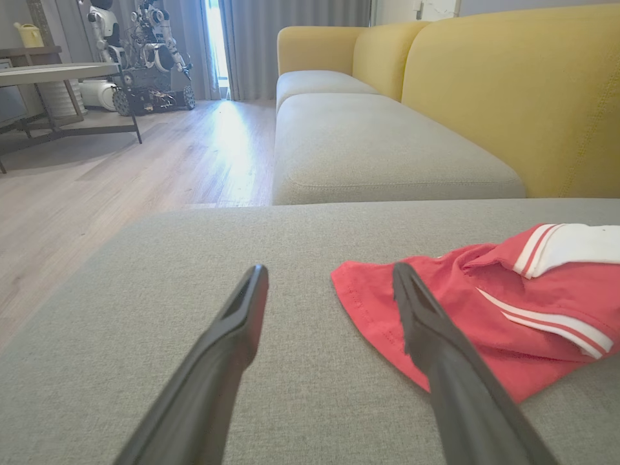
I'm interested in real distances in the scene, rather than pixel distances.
Measured point to point, the point at x=227, y=19 and the point at x=119, y=152 are 213 cm apart.
The point at x=356, y=54 lies at a distance from the point at x=126, y=157 of about 184 cm.
From where the picture was taken, the point at x=119, y=152 is about 196 cm away.
In this image, the depth of the point at x=573, y=230 is roughly 28 cm.
Between the point at x=202, y=358 and the point at x=196, y=134, the distance is 248 cm.
